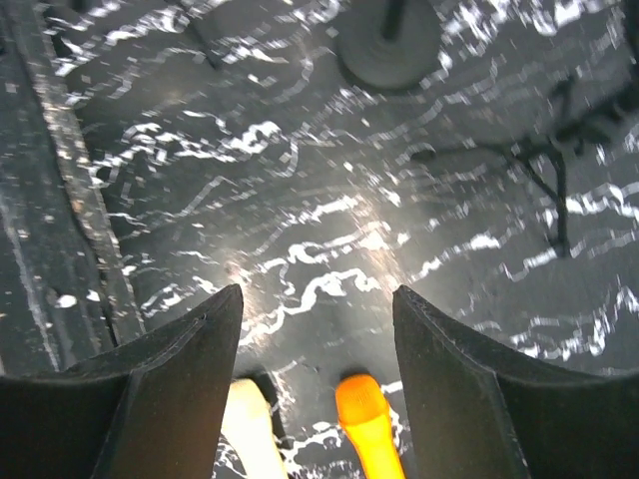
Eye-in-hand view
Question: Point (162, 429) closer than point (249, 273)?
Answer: yes

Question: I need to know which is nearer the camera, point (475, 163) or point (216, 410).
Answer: point (216, 410)

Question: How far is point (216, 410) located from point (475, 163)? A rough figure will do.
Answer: 0.36 m

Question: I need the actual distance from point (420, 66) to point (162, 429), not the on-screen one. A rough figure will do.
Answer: 0.40 m

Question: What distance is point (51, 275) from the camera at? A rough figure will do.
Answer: 0.41 m

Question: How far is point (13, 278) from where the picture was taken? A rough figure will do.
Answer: 0.41 m

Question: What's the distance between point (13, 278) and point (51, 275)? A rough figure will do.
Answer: 0.04 m

